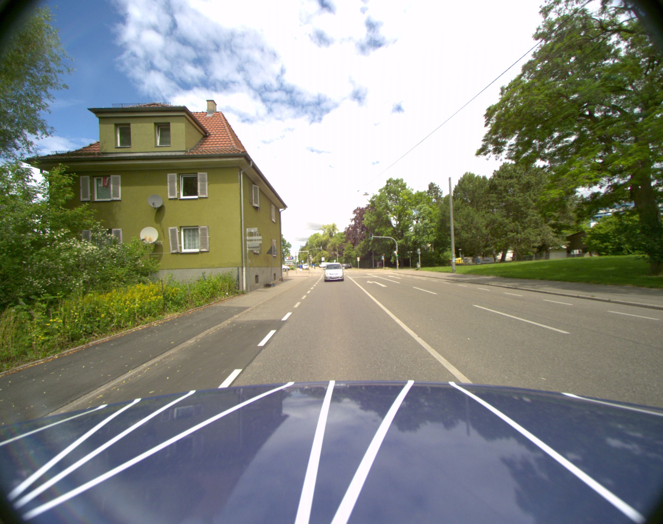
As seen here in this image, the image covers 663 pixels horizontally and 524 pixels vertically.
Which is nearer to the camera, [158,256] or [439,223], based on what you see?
[158,256]

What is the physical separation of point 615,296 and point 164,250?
19560mm

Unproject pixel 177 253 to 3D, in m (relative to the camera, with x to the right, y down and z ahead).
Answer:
(-7.85, -0.55, 11.74)

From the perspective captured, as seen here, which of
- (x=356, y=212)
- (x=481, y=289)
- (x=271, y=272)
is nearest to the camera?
(x=481, y=289)

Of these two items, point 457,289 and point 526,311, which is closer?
point 526,311

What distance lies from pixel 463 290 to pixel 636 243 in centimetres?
764

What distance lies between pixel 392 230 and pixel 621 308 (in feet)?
134

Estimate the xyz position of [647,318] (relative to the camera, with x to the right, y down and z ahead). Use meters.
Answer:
(8.53, 1.45, 6.31)

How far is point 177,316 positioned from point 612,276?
65.5ft

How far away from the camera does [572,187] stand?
939 cm

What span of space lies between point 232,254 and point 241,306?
12.1ft

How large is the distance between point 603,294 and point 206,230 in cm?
1763

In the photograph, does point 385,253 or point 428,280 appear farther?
point 385,253

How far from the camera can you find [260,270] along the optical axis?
14754 millimetres

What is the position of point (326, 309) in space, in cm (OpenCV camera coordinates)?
(-24, 161, 832)

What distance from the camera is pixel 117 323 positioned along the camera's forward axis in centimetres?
555

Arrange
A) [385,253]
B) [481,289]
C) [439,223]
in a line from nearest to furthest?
1. [481,289]
2. [439,223]
3. [385,253]

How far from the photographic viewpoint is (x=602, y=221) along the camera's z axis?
25307 millimetres

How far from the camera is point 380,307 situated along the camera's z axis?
8325 millimetres

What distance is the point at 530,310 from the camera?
748 cm

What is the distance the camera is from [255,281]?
1388 cm

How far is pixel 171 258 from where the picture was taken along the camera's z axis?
11.8 m

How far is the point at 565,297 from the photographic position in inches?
368
